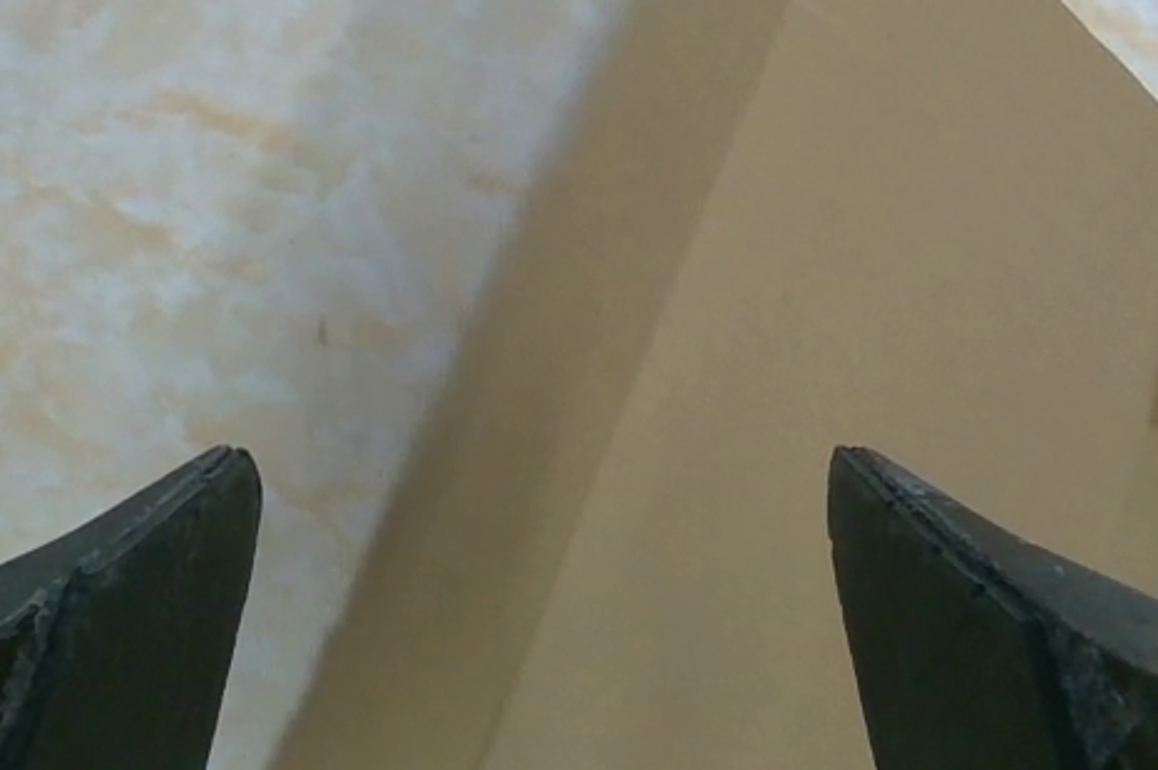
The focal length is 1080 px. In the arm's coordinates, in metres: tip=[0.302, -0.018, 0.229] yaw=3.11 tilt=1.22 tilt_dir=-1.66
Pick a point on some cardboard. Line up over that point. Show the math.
Cardboard: pixel (848, 249)
Going straight down, the gripper lands at: (490, 543)
Gap right in the picture ≈ 0.092 m
Gap up in the picture ≈ 0.079 m
Picture right, in the arm's axes = (cos(yaw), sin(yaw)) = (cos(3.11), sin(3.11)) = (-1.000, 0.032)
Picture up, in the arm's axes = (-sin(yaw), cos(yaw)) = (-0.032, -1.000)
Move = gap right × picture right + gap up × picture up = 0.092 × (-1.000, 0.032) + 0.079 × (-0.032, -1.000) = (-0.095, -0.076) m
Goal = tip + move = (0.302, -0.018) + (-0.095, -0.076) = (0.207, -0.094) m
Length of the move = √((-0.095)² + (-0.076)²) = 0.122 m
Lined up to begin with (within 0.02 m)? 0.122 ≥ 0.02, so no
